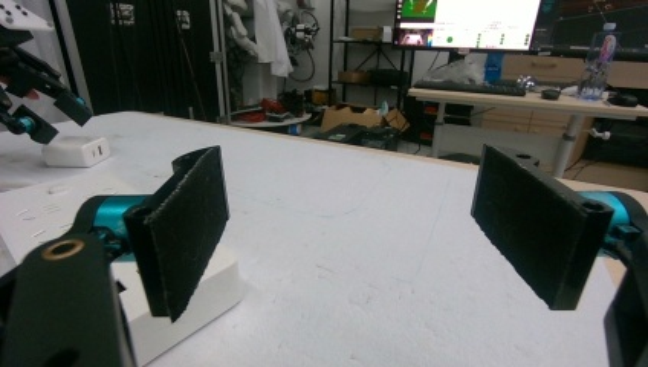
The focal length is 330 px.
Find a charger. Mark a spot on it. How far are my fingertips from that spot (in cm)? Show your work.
Where the fingertips would meet: at (350, 202), depth ≈ 11.2 cm
Charger: at (74, 152), depth ≈ 38.6 cm
Forward = object depth − fingertip depth = 38.6 − 11.2 = 27.4 cm
Right of the fingertips ≈ -30.2 cm
Down from the fingertips ≈ -4.2 cm
Total distance = √(forward² + right² + down²) = √(27.4² + (-30.2)² + (-4.2)²) = 41.0 cm
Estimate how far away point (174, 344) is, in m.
0.17
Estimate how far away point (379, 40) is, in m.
2.96
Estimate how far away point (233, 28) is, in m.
2.57
